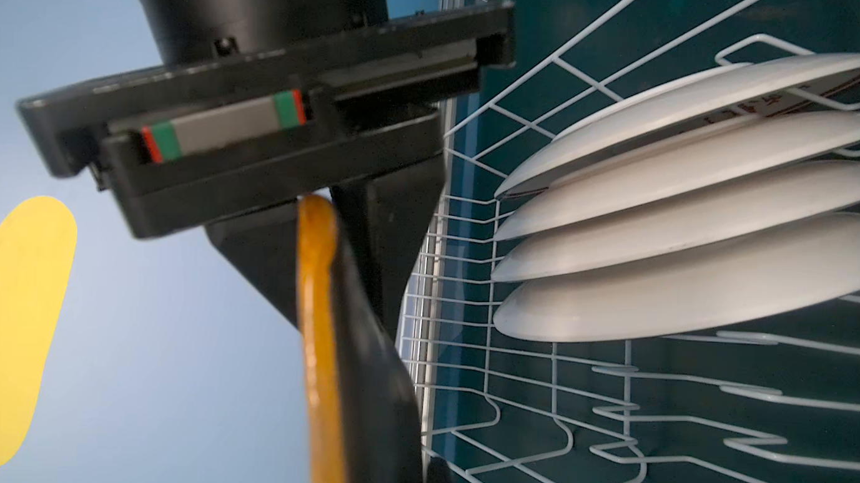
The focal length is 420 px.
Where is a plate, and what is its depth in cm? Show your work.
Pixel: (778, 270)
Endpoints: (704, 246), (722, 325)
Span in the image = √((722 − 704)² + (325 − 246)²) = 81 px
Real span ≈ 2.9 cm
Distance = focal length × real span / span in the image = 420 × 2.9 / 81 = 15.0 cm
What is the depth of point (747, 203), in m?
0.152
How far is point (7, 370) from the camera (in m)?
0.410
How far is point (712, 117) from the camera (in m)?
0.173
